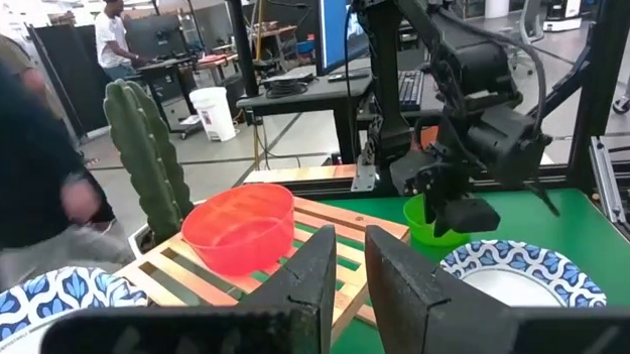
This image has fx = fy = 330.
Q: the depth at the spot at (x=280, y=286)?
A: Roughly 6.5 centimeters
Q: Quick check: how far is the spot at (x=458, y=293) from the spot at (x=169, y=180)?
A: Roughly 44.9 centimeters
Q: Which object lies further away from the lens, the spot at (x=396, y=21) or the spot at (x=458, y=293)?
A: The spot at (x=396, y=21)
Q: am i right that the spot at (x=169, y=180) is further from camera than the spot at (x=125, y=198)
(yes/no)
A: No
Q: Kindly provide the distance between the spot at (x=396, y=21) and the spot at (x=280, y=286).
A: Roughly 59.0 centimeters
